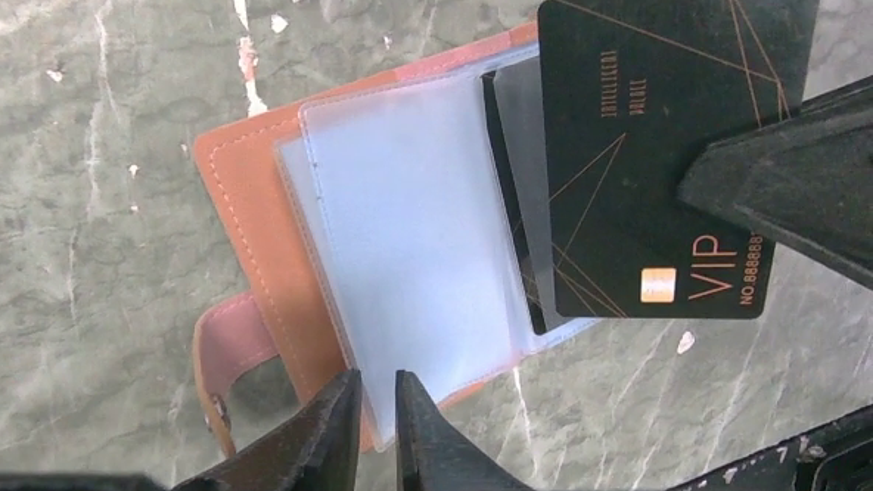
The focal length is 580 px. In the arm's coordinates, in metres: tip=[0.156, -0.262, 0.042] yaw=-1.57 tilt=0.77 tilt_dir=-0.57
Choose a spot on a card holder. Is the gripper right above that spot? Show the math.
Card holder: pixel (392, 180)
Spot straight below the gripper: (371, 365)
Gap right in the picture: about 0.007 m
Gap up in the picture: about 0.052 m
Picture right, in the arm's axes = (cos(yaw), sin(yaw)) = (cos(-1.57), sin(-1.57)) = (0.001, -1.000)
Picture up, in the arm's axes = (-sin(yaw), cos(yaw)) = (1.000, 0.001)
Move = gap right * picture right + gap up * picture up = 0.007 * (0.001, -1.000) + 0.052 * (1.000, 0.001) = (0.052, -0.007) m
New position = tip + move = (0.156, -0.262) + (0.052, -0.007) = (0.208, -0.269) m
Distance to move = sqrt(0.052^2 + (-0.007)^2) = 0.052 m
Lined up (within 0.02 m)? 0.052 >= 0.02, so no
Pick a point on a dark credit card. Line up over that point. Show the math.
Dark credit card: pixel (664, 68)
Spot straight below the gripper: (371, 365)
Gap right in the picture: about 0.050 m
Gap up in the picture: about 0.076 m
Picture right, in the arm's axes = (cos(yaw), sin(yaw)) = (cos(-1.57), sin(-1.57)) = (0.001, -1.000)
Picture up, in the arm's axes = (-sin(yaw), cos(yaw)) = (1.000, 0.001)
Move = gap right * picture right + gap up * picture up = 0.050 * (0.001, -1.000) + 0.076 * (1.000, 0.001) = (0.076, -0.050) m
New position = tip + move = (0.156, -0.262) + (0.076, -0.050) = (0.232, -0.312) m
Distance to move = sqrt(0.076^2 + (-0.050)^2) = 0.091 m
Lined up before moving (within 0.02 m)? 0.091 >= 0.02, so no
